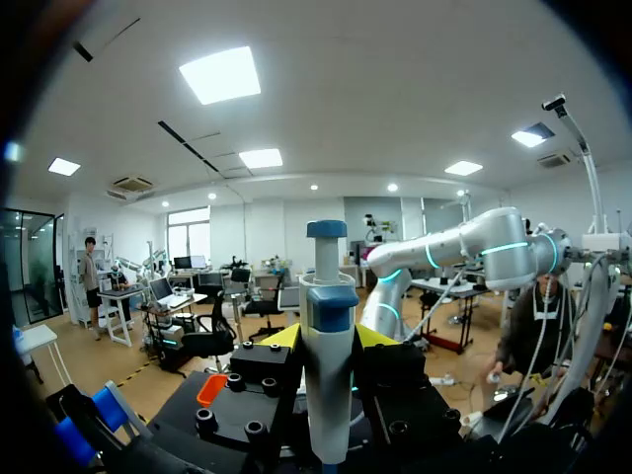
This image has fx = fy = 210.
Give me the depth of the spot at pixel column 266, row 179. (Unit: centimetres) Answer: 366.9
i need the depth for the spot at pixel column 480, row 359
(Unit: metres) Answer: 1.506
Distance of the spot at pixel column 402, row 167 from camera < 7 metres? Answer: Yes.
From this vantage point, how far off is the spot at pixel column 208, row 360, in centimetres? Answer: 190.6
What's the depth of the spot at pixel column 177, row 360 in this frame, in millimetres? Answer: 1735
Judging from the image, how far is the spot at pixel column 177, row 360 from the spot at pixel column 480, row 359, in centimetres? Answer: 337.2
